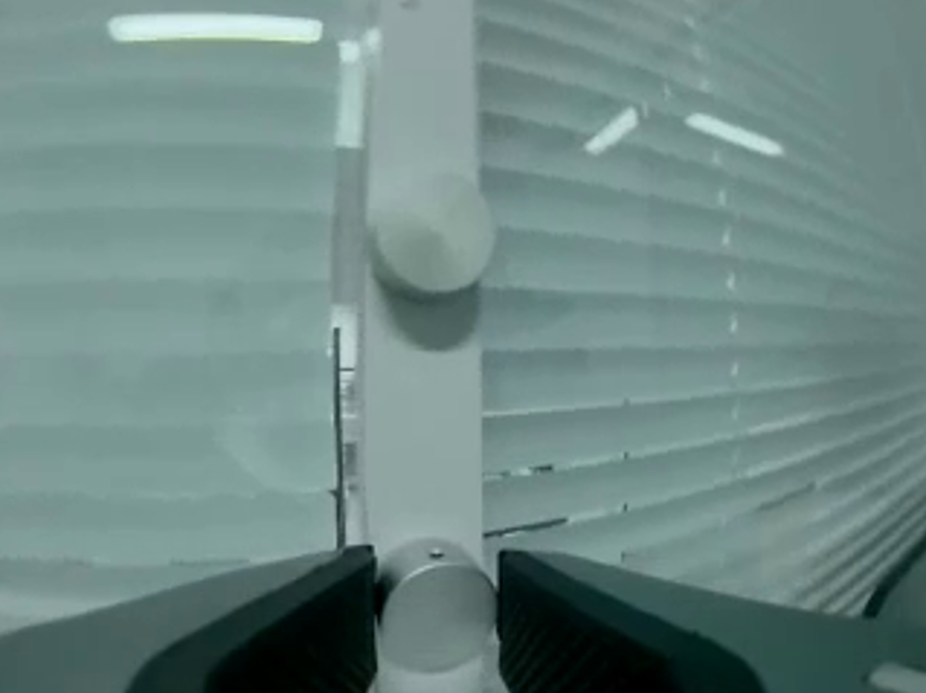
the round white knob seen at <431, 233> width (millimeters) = 29
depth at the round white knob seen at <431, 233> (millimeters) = 100
